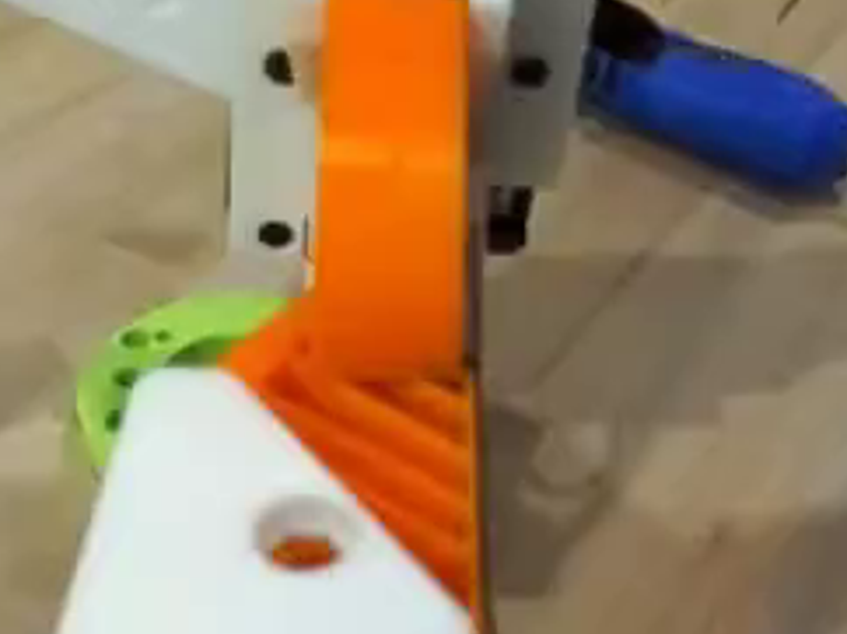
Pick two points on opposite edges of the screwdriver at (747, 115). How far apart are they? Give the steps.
True size ≈ 4.5 cm
Edges: (725, 168), (769, 65)
Apparent size = √((769 − 725)² + (168 − 65)²) = 112 px
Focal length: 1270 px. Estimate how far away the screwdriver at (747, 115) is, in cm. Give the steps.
Depth = focal length × true size ÷ apparent size = 1270 × 4.5 ÷ 112 = 51.0 cm
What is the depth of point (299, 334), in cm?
16.2
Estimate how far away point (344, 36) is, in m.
0.164
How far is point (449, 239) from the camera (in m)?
0.154
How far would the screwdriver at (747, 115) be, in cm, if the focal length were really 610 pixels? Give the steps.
Depth = focal length × true size ÷ apparent size = 610 × 4.5 ÷ 112 = 24.5 cm
